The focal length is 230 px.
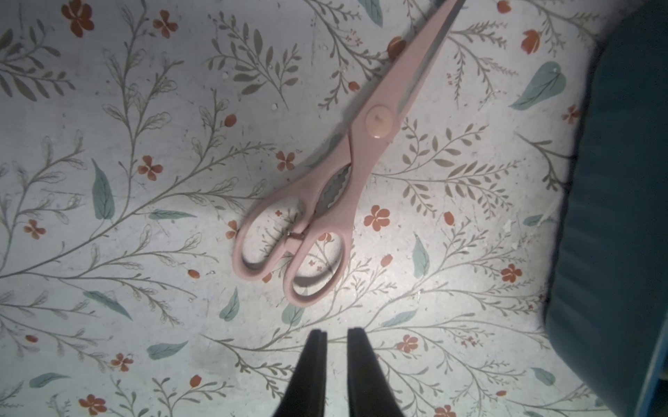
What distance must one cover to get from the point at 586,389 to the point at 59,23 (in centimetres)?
42.5

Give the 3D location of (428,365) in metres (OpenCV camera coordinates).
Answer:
(0.073, 0.114, 0.180)

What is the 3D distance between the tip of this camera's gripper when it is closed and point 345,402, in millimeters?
131

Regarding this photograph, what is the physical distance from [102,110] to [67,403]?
0.212 meters

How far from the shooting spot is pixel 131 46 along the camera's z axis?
0.422 ft

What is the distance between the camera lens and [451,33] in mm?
131

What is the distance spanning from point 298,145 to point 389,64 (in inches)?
2.68

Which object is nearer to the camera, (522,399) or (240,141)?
(240,141)

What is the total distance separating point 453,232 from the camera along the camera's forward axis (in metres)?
0.157

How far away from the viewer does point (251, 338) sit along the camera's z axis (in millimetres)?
171

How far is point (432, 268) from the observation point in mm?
163

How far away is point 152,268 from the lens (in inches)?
6.18

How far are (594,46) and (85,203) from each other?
1.039 ft

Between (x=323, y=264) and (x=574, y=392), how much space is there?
0.754ft

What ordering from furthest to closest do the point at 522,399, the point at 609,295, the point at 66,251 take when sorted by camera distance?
1. the point at 522,399
2. the point at 66,251
3. the point at 609,295

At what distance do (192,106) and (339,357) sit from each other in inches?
7.36

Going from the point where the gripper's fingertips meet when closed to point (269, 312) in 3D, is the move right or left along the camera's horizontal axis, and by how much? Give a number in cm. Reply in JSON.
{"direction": "left", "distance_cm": 4.6}

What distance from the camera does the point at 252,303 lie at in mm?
165

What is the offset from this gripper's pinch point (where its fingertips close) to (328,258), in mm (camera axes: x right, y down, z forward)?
(-3, -18, 64)

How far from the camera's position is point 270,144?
14.2 centimetres

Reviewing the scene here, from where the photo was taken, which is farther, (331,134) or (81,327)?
(81,327)

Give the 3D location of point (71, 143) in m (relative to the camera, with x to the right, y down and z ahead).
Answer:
(-0.156, -0.036, 0.139)

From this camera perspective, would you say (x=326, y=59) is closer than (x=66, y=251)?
Yes

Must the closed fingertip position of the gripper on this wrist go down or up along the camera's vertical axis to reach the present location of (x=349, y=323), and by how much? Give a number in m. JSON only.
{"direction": "down", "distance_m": 0.029}

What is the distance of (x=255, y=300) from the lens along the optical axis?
0.539ft

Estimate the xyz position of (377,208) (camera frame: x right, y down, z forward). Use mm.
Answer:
(28, 0, 152)

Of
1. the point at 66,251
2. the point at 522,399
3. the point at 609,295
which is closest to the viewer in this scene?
the point at 609,295
